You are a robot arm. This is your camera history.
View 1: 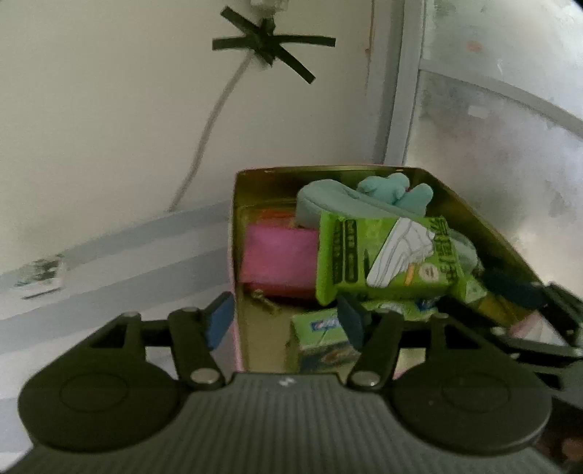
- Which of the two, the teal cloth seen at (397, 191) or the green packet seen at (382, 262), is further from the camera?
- From the camera's viewpoint, the farther of the teal cloth seen at (397, 191) and the green packet seen at (382, 262) is the teal cloth.
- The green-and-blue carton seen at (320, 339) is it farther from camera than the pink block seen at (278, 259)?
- no
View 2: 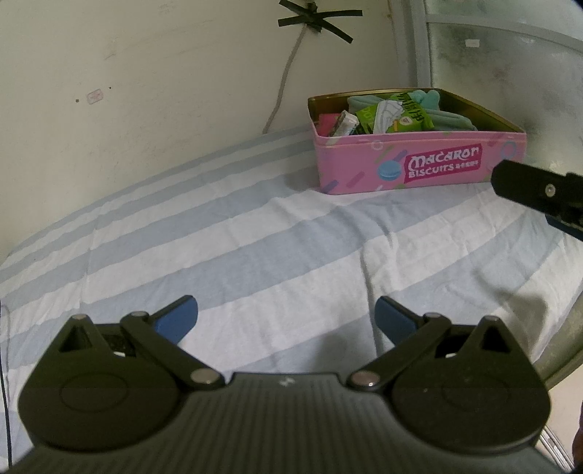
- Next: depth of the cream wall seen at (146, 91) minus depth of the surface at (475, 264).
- Depth-wise, the cream wall seen at (146, 91) exceeds the surface at (475, 264) by 23.5 cm.
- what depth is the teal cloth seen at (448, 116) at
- Measured from the camera, the teal cloth seen at (448, 116) is 32.9 cm away.
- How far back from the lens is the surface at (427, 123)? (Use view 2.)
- Along the camera's viewing axis, the surface at (427, 123) is 31.0 cm out.
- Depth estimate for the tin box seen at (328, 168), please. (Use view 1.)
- The depth of the tin box seen at (328, 168) is 38.0 cm.
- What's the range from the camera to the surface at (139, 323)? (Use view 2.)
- From the lens, the surface at (139, 323) is about 8.2 cm away.
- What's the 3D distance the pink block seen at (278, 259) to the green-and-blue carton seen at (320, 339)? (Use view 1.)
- As the crow flies, the pink block seen at (278, 259) to the green-and-blue carton seen at (320, 339) is 8.7 cm.
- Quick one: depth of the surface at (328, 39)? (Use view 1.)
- From where the picture was taken, the surface at (328, 39) is about 38.7 cm away.
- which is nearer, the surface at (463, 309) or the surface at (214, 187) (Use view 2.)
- Between the surface at (463, 309) and the surface at (214, 187), the lens is nearest to the surface at (463, 309).
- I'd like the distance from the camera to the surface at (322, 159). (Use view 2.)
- In camera coordinates, the surface at (322, 159) has a depth of 28.7 cm.
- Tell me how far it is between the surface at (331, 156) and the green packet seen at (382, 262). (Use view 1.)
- Between the surface at (331, 156) and the green packet seen at (382, 262), the distance is 37.7 cm.
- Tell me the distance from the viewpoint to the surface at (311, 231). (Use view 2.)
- Along the camera's viewing axis, the surface at (311, 231) is 26.3 cm out.
